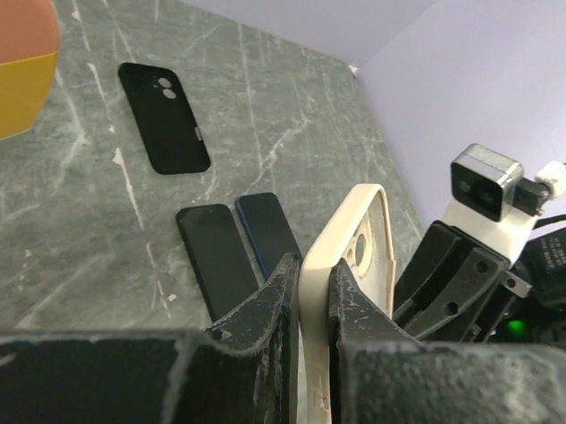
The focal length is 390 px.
How big is the sideways gap from the hand to the phone at column 169, row 127, and which way in centimetres? Leave out the unit. Use signs: + is left.
20.3
How far must I push the gripper forward so the fingertips line up with the phone at column 169, row 127 in centimetres? Leave out the unit.
30.5
